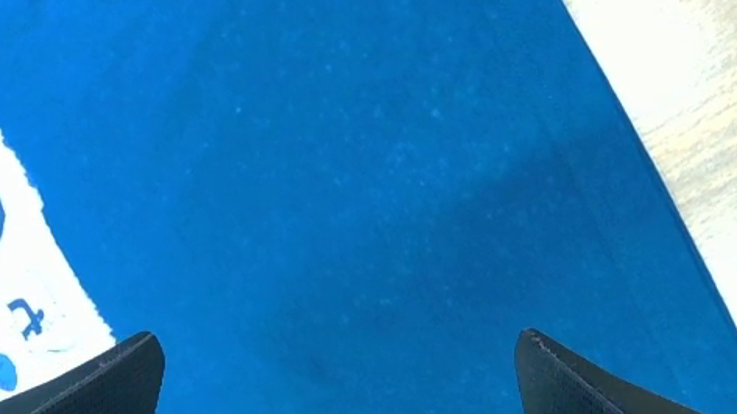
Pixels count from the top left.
fingertip distance (the blue cloth near 318,129): 0.142m
